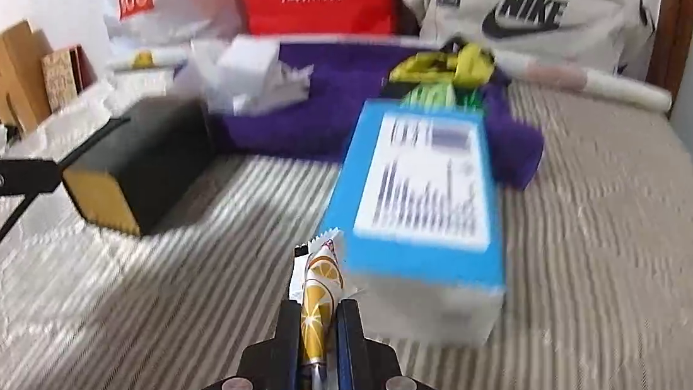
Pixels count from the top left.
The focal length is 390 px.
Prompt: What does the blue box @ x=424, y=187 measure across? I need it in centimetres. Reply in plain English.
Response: The physical width of the blue box @ x=424, y=187 comes out to 9.1 cm.

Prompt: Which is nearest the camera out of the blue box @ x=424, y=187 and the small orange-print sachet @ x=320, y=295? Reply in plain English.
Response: Between the small orange-print sachet @ x=320, y=295 and the blue box @ x=424, y=187, the nearer to the camera turns out to be the small orange-print sachet.

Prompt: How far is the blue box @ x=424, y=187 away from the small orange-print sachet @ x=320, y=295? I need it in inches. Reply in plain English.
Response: The distance separating the blue box @ x=424, y=187 and the small orange-print sachet @ x=320, y=295 is roughly 4.1 in.

